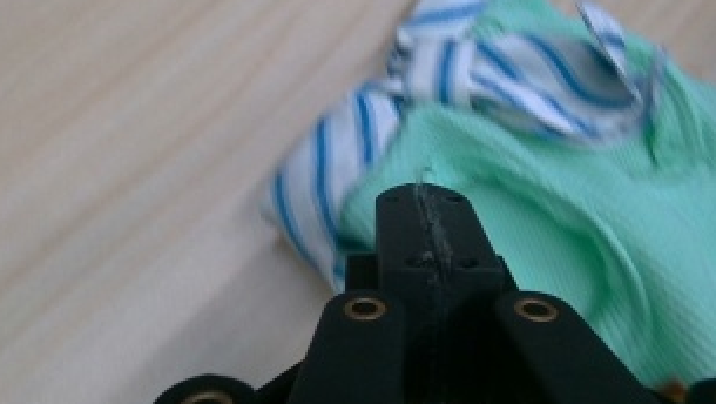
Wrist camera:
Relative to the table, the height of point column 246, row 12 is 0.0 in.
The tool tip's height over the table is 2.0 in.
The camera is 6.2 in above the table.
